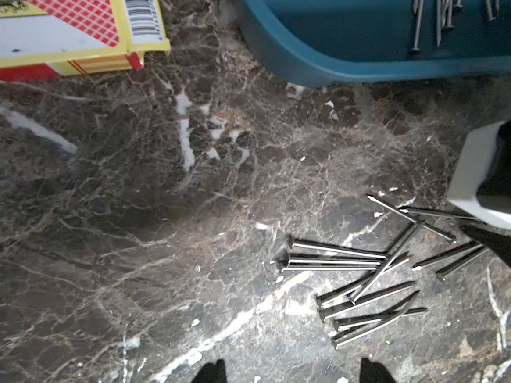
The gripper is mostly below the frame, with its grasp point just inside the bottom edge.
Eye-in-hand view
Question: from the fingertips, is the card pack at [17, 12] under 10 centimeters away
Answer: No

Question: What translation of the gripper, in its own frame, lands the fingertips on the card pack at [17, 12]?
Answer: Left: 11.5 centimeters, up: 10.1 centimeters, forward: 8.1 centimeters

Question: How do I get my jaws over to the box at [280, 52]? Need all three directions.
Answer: Left: 0.5 centimeters, up: 8.7 centimeters, forward: 6.4 centimeters

